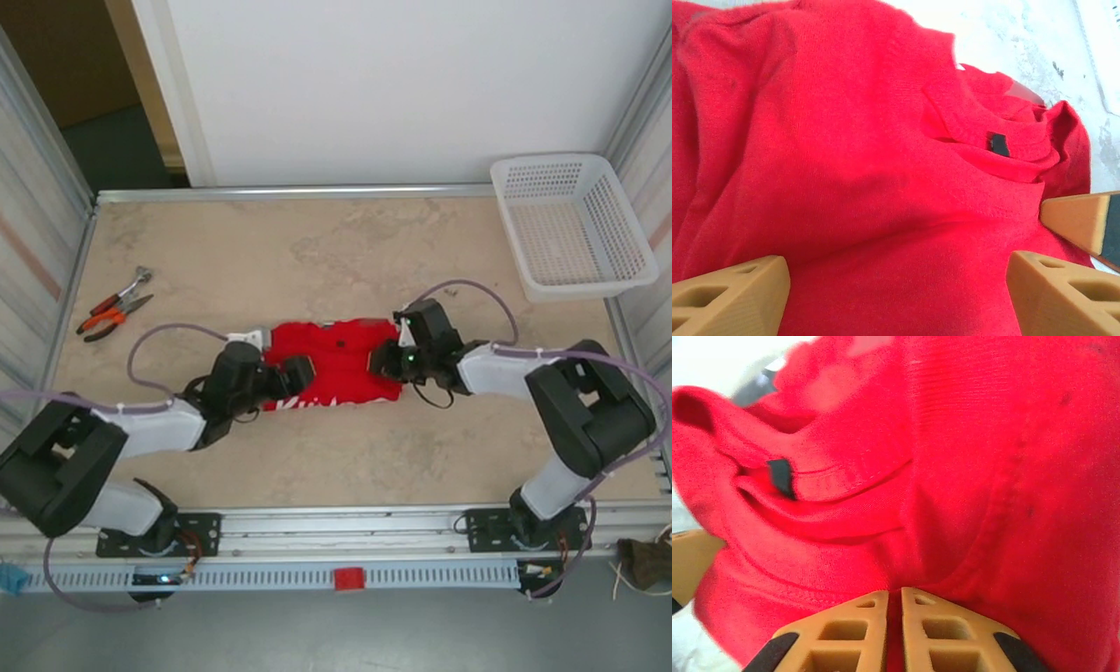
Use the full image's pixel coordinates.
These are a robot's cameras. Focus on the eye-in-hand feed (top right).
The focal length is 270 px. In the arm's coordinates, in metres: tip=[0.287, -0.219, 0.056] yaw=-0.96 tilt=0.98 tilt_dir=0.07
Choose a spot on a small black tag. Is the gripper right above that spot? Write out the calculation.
Small black tag: pixel (998, 144)
Going straight down, the gripper lands at: (876, 265)
Gap right in the picture ≈ 0.076 m
Gap up in the picture ≈ 0.067 m
Picture right, in the arm's axes = (cos(yaw), sin(yaw)) = (cos(-0.96), sin(-0.96)) = (0.574, -0.819)
Picture up, in the arm's axes = (-sin(yaw), cos(yaw)) = (0.819, 0.574)
Move = gap right * picture right + gap up * picture up = 0.076 * (0.574, -0.819) + 0.067 * (0.819, 0.574) = (0.098, -0.024) m
New position = tip + move = (0.287, -0.219) + (0.098, -0.024) = (0.385, -0.243) m
Length of the move = sqrt(0.098^2 + (-0.024)^2) = 0.101 m
Lined up (within 0.02 m)? 0.101 >= 0.02, so no
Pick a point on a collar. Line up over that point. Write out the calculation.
Collar: pixel (980, 133)
Going straight down, the gripper lands at: (876, 265)
Gap right in the picture ≈ 0.061 m
Gap up in the picture ≈ 0.070 m
Picture right, in the arm's axes = (cos(yaw), sin(yaw)) = (cos(-0.96), sin(-0.96)) = (0.574, -0.819)
Picture up, in the arm's axes = (-sin(yaw), cos(yaw)) = (0.819, 0.574)
Move = gap right * picture right + gap up * picture up = 0.061 * (0.574, -0.819) + 0.070 * (0.819, 0.574) = (0.092, -0.010) m
New position = tip + move = (0.287, -0.219) + (0.092, -0.010) = (0.379, -0.229) m
Length of the move = sqrt(0.092^2 + (-0.010)^2) = 0.093 m
Lined up before moving (within 0.02 m)? 0.093 >= 0.02, so no
